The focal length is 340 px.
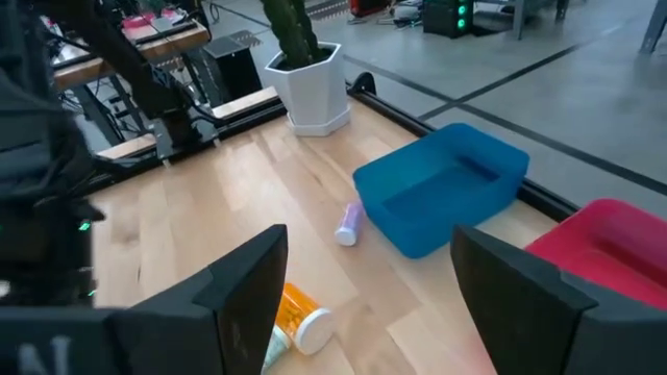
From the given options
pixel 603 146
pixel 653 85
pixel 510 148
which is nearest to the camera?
pixel 510 148

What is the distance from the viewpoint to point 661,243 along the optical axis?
0.994ft

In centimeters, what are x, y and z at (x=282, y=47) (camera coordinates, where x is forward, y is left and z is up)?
(58.6, 9.0, 24.5)

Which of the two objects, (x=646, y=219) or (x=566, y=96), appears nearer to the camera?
(x=646, y=219)

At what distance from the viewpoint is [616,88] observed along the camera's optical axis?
229.4cm

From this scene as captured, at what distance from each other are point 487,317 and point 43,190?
1.056ft

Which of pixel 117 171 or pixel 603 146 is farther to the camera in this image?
pixel 603 146

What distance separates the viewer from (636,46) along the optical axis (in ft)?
8.963

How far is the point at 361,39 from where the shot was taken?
4.090 meters

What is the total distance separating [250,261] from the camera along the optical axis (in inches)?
3.10

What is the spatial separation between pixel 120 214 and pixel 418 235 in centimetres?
51.4

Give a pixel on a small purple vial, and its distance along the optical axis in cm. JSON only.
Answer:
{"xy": [349, 223], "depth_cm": 43.5}

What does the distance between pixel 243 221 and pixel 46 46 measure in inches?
11.88

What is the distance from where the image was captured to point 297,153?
630mm

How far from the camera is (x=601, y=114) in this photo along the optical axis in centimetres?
207.7

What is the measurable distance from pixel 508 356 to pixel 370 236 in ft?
1.195

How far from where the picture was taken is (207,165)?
65.9cm

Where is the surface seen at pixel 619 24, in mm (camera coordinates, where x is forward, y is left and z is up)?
(3152, -2727, 1549)
